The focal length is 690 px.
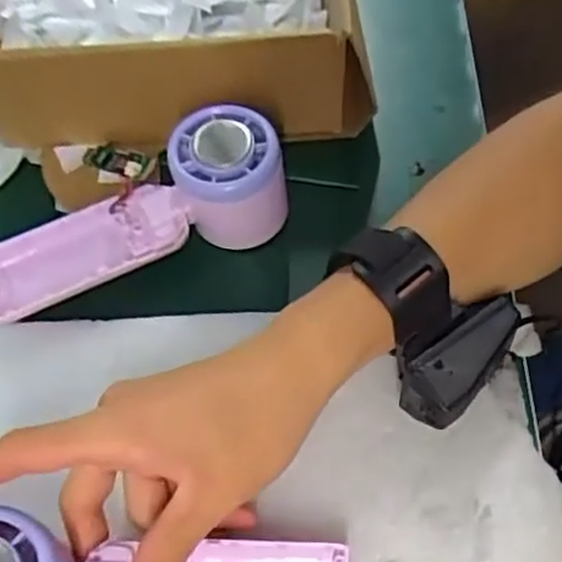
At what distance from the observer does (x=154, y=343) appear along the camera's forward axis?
1.185 ft

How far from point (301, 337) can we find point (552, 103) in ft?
0.637

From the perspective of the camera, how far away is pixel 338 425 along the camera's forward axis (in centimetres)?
32.8

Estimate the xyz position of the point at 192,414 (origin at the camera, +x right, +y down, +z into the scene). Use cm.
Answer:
(-3.3, 5.3, 26.9)

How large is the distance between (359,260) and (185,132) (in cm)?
12.3

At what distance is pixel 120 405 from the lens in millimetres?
275

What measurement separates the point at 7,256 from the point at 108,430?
0.153 m

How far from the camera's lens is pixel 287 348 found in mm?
289

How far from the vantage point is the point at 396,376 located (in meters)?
0.333

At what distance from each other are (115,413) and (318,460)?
0.331ft

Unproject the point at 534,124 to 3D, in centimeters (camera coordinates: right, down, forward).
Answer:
(13.4, -8.0, 36.0)

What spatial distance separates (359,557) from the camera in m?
0.295

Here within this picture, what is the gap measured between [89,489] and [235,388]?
2.95 inches

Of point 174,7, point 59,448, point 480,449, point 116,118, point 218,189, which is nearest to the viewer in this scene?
point 59,448

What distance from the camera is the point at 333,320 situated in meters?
0.296

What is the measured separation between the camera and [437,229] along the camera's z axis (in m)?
0.345

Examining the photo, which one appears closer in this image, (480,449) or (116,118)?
(480,449)

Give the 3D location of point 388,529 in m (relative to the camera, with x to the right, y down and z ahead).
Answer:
(0.050, 0.115, 0.300)

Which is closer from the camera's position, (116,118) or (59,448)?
(59,448)

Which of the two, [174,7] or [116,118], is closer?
[116,118]

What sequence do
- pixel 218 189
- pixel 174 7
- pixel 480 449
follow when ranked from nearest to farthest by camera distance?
pixel 480 449, pixel 218 189, pixel 174 7

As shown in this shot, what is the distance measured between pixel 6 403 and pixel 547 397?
16.09 inches

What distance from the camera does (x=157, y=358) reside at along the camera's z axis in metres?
0.360
